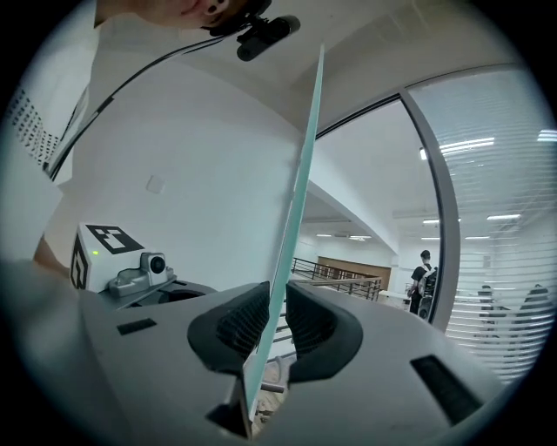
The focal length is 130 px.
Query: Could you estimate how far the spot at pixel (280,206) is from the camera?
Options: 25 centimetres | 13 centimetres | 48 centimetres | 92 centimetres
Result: 92 centimetres
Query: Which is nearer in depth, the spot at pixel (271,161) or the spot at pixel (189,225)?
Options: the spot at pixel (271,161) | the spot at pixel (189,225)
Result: the spot at pixel (189,225)
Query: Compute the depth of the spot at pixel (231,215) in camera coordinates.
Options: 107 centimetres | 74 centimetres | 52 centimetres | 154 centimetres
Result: 74 centimetres
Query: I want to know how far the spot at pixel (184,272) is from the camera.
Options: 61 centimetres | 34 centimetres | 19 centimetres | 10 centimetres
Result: 61 centimetres
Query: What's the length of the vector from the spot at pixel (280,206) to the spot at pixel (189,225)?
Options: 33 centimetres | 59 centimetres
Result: 59 centimetres
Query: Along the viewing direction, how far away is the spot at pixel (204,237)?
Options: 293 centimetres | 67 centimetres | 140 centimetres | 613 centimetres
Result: 67 centimetres
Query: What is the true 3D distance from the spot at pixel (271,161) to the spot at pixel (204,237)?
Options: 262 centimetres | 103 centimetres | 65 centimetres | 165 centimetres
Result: 65 centimetres
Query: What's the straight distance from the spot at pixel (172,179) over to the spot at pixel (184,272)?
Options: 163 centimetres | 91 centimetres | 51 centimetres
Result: 51 centimetres
